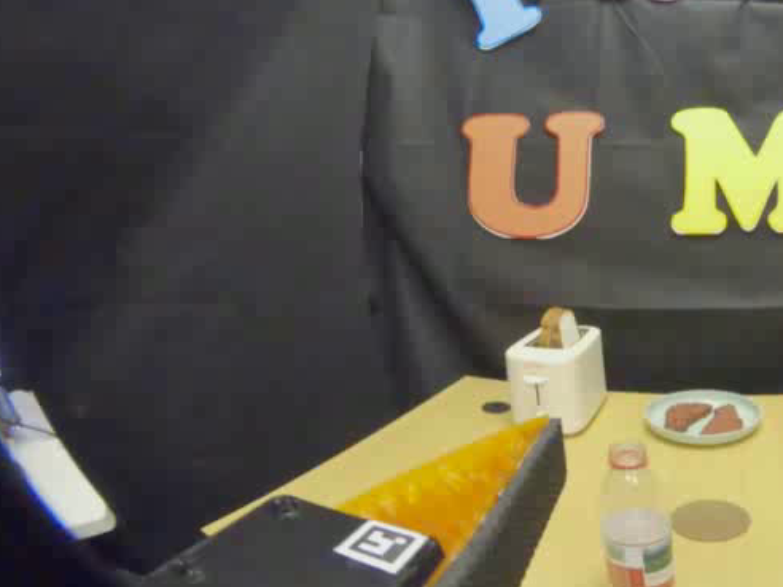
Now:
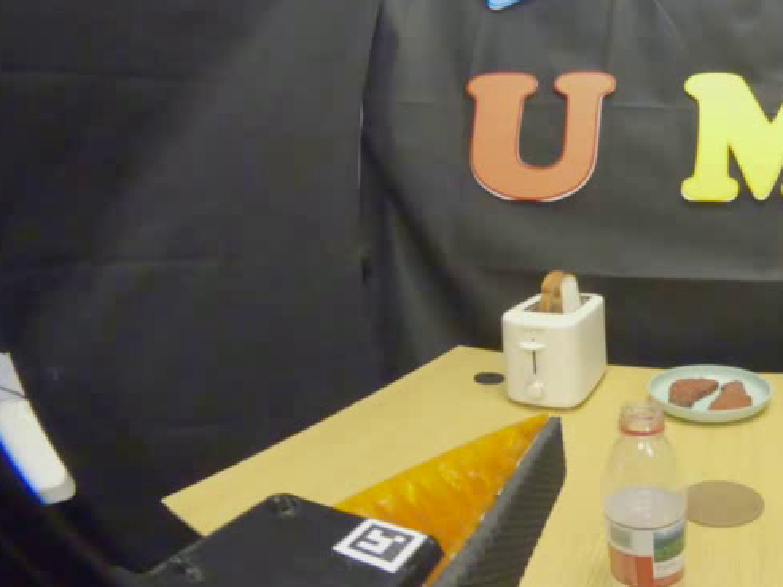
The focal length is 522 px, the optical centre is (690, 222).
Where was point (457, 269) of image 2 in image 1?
[460, 303]
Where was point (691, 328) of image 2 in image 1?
[685, 356]
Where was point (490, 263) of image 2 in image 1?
[492, 298]
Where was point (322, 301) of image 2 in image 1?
[333, 336]
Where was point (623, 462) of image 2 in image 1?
[615, 488]
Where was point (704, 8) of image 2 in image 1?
[687, 43]
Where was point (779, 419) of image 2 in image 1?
[768, 440]
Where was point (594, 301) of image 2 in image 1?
[591, 334]
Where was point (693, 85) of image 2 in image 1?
[679, 120]
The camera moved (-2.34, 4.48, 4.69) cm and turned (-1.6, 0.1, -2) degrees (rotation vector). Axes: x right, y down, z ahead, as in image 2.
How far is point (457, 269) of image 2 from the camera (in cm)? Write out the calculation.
Same point in image 1: (460, 303)
Lens distortion: too large to triangulate
Estimated depth ≈ 103.1 cm
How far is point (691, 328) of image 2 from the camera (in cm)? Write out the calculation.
Same point in image 1: (685, 356)
Lens distortion: too large to triangulate
Estimated depth ≈ 102.0 cm
